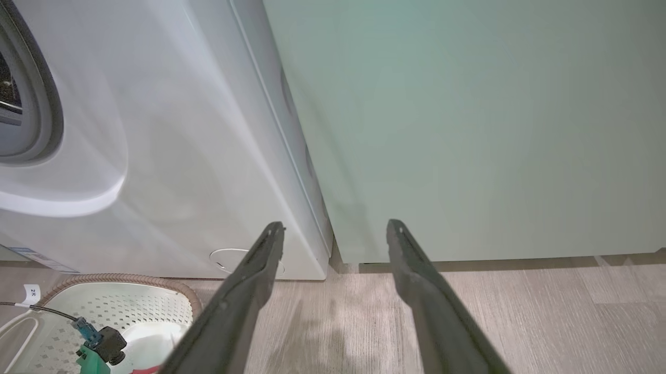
The depth at the washing machine at [181, 129] is 19 cm.
The photo places the surface at [502, 312] at a depth of 37 cm.
The camera sees the surface at [417, 15] at a depth of 13 cm.
Given the surface at [292, 63] and the surface at [565, 338], the farther one from the lens is the surface at [565, 338].
Seen from the camera, the surface at [230, 336] lies at a depth of 6 cm.
In this image, the depth of the surface at [532, 252] is roughly 31 cm.
The estimated depth of the surface at [136, 291] from the camera is 36 cm.
The real-world distance between the surface at [292, 63] and the washing machine at [181, 129] is approximately 10 cm.
